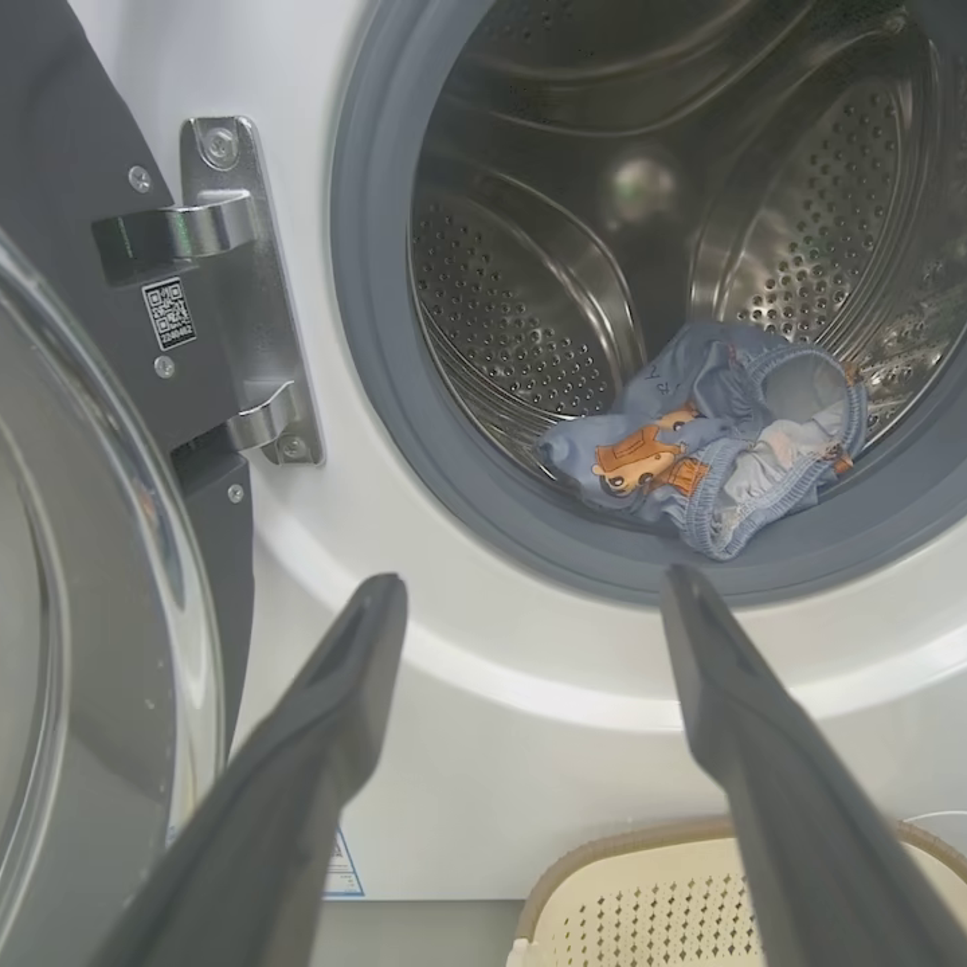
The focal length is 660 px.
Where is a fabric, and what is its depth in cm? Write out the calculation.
Location: (733, 427)
Opposite edges: (619, 514), (829, 355)
Apparent size = √((829 - 619)² + (514 - 355)²) = 263 px
Real size ≈ 14.8 cm
Distance = focal length × real size / apparent size = 660 × 14.8 / 263 = 37.1 cm
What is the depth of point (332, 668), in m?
0.085
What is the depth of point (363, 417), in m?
0.302
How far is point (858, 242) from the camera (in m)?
0.576
